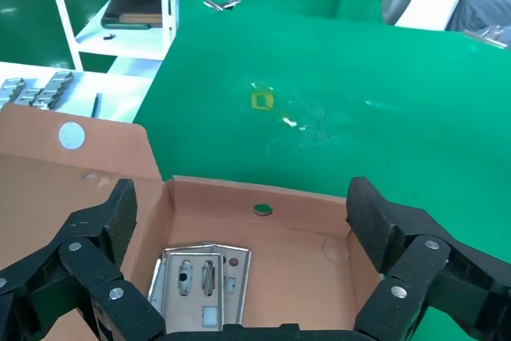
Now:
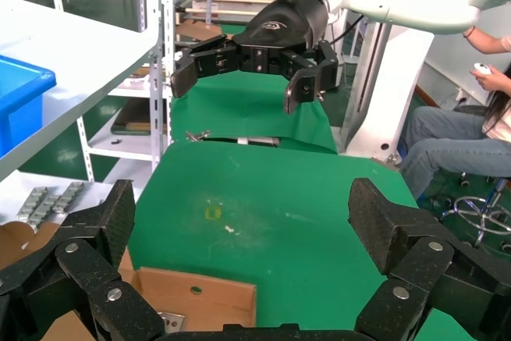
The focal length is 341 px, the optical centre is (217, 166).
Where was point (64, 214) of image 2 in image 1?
[49, 111]
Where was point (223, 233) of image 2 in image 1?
[282, 128]
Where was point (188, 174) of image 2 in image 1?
[218, 51]
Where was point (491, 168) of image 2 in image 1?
out of view
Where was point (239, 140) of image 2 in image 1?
hidden
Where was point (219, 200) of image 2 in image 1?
[268, 84]
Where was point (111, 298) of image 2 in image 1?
on the gripper
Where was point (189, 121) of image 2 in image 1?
[199, 3]
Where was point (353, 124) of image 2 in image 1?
[390, 14]
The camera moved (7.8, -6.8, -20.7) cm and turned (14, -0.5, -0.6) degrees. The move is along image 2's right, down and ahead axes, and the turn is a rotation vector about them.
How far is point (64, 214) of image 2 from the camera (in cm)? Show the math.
In image 1: (49, 111)
Lens distortion: small
With the camera's turn undone = (49, 111) rotated by (-14, 0.5, 0.6) degrees = (54, 193)
Parallax in y = 193 − 214 = -21 px
Pixels from centre = 193 − 166 = 27 px
Depth = (focal length × move down − pixels from centre × move ahead) ÷ parallax = (341 × (-6.8) − 27 × (-20.7)) ÷ (-21) = (-2318.8 − (-558.9)) ÷ (-21) = -1759.9 ÷ (-21) = 83.8 cm
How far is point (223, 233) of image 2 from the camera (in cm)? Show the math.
In image 1: (282, 128)
Lens distortion: small
With the camera's turn undone = (282, 128) rotated by (-14, 0.5, 0.6) degrees = (285, 212)
Parallax in x = 285 − 223 = 62 px
Pixels from centre = 285 − 217 = 68 px
Depth = (focal length × move right − pixels from centre × move ahead) ÷ parallax = (341 × 7.8 − 68 × (-20.7)) ÷ 62 = (2659.8 − (-1407.6)) ÷ 62 = 4067.4 ÷ 62 = 65.6 cm
